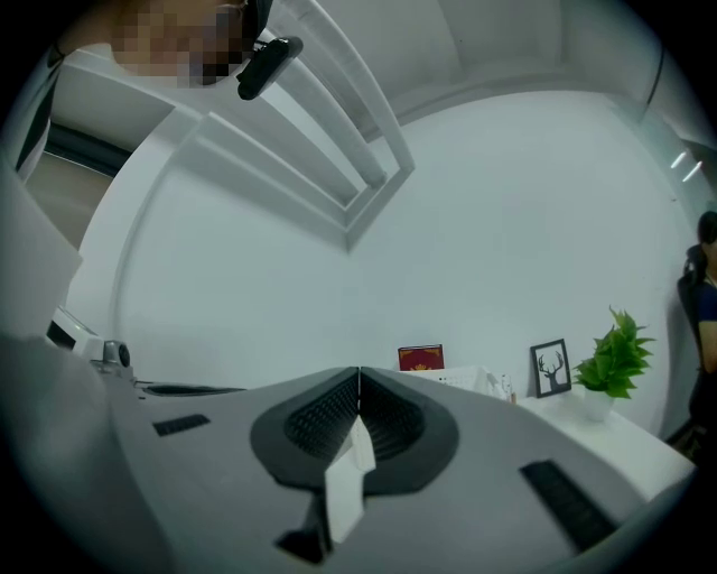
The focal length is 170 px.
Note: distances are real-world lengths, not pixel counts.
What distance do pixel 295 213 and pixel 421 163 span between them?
2.584ft

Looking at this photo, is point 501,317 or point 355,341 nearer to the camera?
point 501,317

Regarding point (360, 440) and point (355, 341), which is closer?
point (360, 440)

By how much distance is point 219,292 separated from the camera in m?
0.390

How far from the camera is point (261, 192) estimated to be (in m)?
0.564

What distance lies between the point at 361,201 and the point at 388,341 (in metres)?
0.850

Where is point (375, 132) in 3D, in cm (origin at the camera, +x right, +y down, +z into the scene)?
(11.3, -122.2, 110.7)

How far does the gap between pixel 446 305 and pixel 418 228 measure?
0.403 meters

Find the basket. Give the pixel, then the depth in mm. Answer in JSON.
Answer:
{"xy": [458, 378], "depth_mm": 439}

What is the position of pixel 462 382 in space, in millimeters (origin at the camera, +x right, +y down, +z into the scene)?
(307, 305, 431)

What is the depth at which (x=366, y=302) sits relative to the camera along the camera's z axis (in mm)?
880

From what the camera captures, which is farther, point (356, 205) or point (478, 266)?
point (356, 205)

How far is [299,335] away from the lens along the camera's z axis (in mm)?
591

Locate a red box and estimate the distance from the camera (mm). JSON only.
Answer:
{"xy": [421, 360], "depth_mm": 590}

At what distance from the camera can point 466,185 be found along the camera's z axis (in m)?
0.713

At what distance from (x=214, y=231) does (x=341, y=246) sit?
0.651 m

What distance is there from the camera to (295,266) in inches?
25.59

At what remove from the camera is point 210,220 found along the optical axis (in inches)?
15.35

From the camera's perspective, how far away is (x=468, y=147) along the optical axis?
2.376 ft
